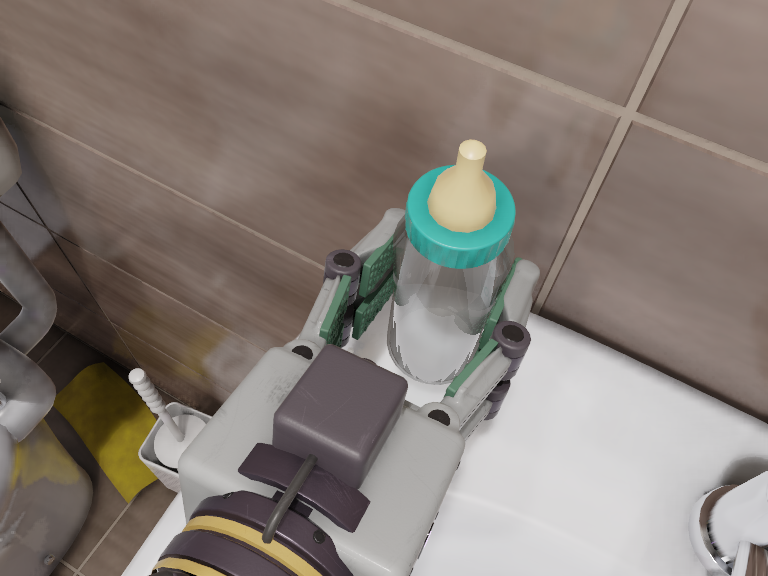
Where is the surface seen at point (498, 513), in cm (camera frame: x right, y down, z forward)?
(6.3, 12.4, 35.7)

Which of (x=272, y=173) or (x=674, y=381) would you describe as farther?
(x=272, y=173)

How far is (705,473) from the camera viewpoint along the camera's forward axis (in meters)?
0.37

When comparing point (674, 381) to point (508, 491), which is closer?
point (508, 491)

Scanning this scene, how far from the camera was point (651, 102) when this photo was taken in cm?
26.9

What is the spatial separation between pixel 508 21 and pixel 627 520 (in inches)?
10.45

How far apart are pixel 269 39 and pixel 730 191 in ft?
0.81

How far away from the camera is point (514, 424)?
0.38 m

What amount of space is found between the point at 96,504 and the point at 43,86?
2.761 feet

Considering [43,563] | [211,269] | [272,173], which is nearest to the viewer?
[272,173]

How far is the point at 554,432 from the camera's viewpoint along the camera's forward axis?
0.38 m

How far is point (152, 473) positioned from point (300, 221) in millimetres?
854

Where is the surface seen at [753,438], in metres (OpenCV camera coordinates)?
(0.214, 0.087, 0.377)

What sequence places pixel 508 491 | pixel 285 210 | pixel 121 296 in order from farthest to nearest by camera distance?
1. pixel 121 296
2. pixel 285 210
3. pixel 508 491

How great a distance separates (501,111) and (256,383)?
177 mm

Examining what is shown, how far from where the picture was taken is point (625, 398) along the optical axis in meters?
0.39

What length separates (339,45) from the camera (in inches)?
13.19

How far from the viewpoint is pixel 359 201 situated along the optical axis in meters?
0.43

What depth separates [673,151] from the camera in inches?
11.05

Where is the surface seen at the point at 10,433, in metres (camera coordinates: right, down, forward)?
(-0.472, 0.184, 0.822)

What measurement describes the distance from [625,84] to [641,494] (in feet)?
0.74

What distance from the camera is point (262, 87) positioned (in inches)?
15.50

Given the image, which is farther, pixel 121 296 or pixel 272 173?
pixel 121 296
